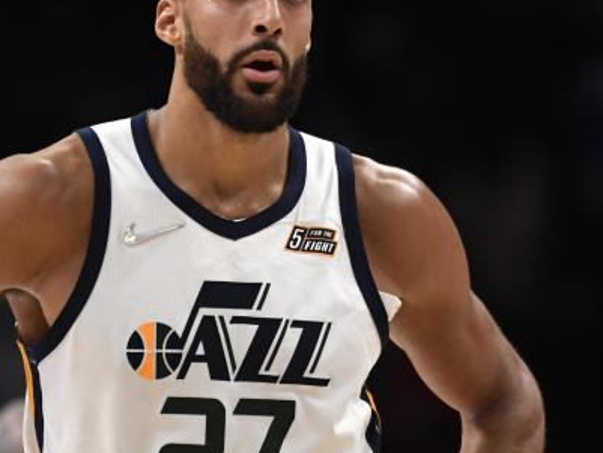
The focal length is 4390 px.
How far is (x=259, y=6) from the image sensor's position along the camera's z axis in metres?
9.00

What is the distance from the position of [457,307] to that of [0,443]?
3.48 meters

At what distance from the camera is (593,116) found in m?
24.9

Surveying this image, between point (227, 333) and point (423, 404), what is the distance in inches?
525

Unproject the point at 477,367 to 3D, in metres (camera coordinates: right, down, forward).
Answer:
(0.39, 0.32, 9.87)

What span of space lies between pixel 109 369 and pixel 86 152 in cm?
58

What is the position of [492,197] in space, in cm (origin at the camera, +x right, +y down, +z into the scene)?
(103, -15, 2373)

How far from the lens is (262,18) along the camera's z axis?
29.4ft

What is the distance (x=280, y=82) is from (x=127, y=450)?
2.79 ft

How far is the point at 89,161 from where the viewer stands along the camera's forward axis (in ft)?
29.9

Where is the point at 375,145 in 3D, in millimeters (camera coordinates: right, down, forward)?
(403, -444, 24063)

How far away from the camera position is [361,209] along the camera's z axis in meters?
9.41

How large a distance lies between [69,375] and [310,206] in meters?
0.69

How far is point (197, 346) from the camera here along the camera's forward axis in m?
8.82

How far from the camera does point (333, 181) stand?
371 inches

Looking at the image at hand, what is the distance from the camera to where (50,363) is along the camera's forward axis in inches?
354

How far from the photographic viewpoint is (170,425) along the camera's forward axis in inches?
347

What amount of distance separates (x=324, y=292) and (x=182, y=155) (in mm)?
454
